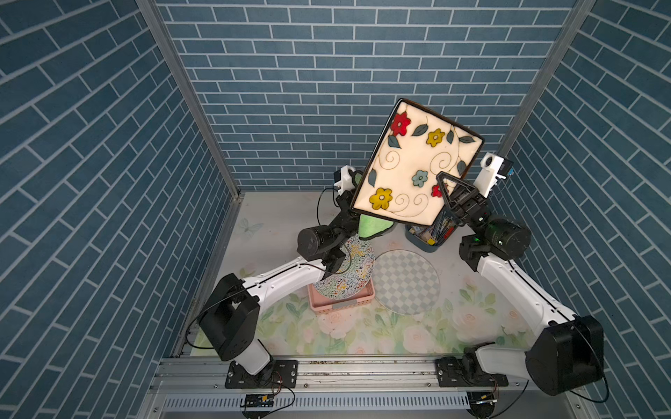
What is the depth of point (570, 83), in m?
0.78
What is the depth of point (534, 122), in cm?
92.4
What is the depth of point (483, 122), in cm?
100.0
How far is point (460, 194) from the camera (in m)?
0.52
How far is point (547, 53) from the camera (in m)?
0.82
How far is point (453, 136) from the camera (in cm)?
46.7
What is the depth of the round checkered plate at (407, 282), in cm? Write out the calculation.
Opposite edges: (407, 249), (407, 315)
Physical size ≈ 24.9 cm
Size in pixels = 315 − 249 = 66 px
Focal length ≈ 260 px
Depth = focal length × physical size ÷ size in pixels = 260 × 24.9 ÷ 66 = 98.1 cm
